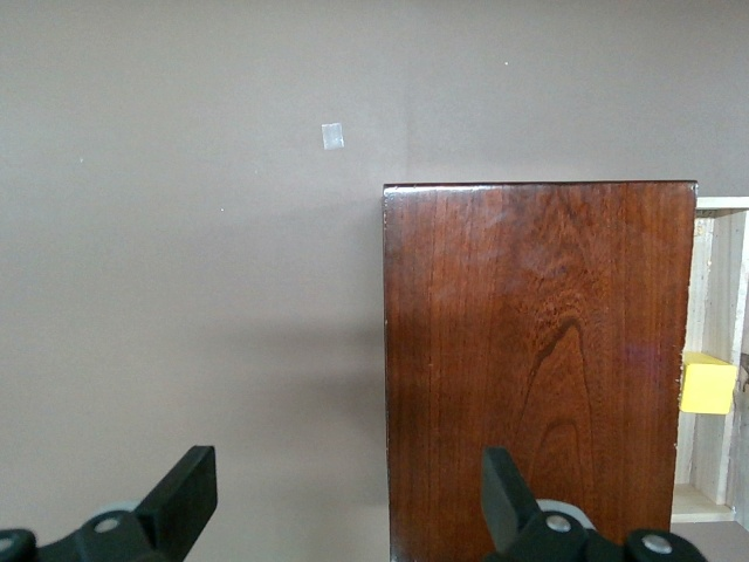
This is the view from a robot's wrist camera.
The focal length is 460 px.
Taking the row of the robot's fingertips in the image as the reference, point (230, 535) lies below it.
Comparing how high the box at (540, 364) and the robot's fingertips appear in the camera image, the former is higher.
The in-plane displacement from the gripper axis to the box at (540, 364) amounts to 147 mm to the right and 24 mm down.
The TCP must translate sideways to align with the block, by 327 mm to the right.
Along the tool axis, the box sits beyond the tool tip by 219 mm.
